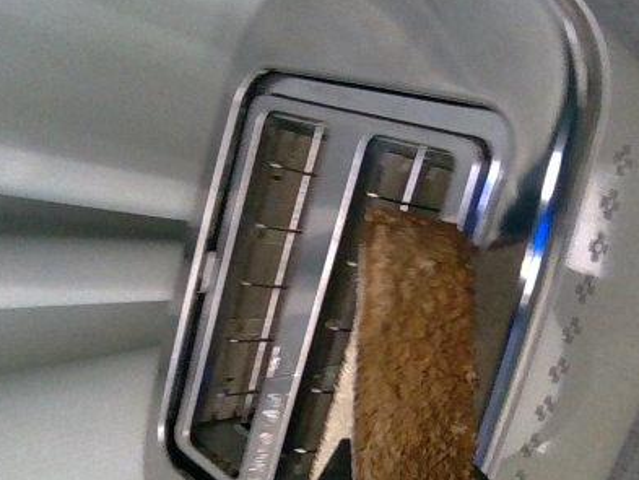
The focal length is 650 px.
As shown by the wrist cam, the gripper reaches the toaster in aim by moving up.
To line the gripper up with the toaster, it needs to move 2.8 cm right.
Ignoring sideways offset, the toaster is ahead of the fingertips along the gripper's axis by 12.1 cm.
